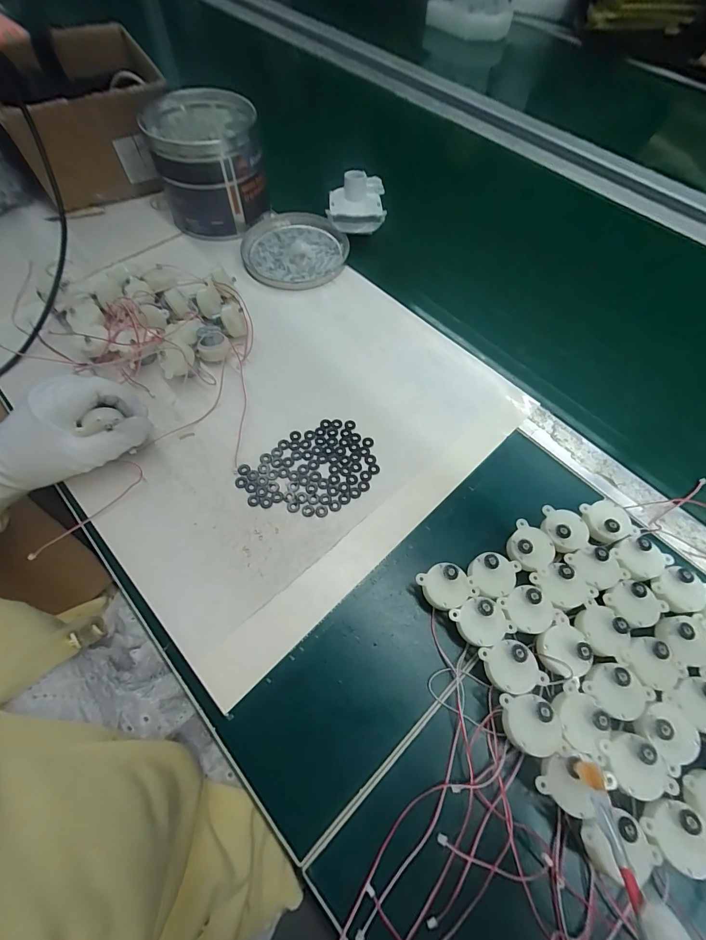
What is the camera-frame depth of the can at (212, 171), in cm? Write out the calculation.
Edges: (203, 87), (203, 238)
Real size across the line of sight ≈ 18.9 cm
Size in pixels = 238 − 87 = 151 px
Focal length ≈ 380 px
Distance from the camera = focal length × real size ÷ size in pixels = 380 × 18.9 ÷ 151 = 47.6 cm
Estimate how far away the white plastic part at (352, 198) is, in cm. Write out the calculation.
Edges: (356, 170), (356, 234)
Real size across the line of sight ≈ 8.6 cm
Size in pixels = 234 − 170 = 64 px
Distance from the camera = focal length × real size ÷ size in pixels = 380 × 8.6 ÷ 64 = 51.1 cm
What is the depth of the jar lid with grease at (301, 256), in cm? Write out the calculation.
Edges: (240, 251), (349, 251)
Real size across the line of sight ≈ 13.9 cm
Size in pixels = 349 − 240 = 109 px
Distance from the camera = focal length × real size ÷ size in pixels = 380 × 13.9 ÷ 109 = 48.5 cm
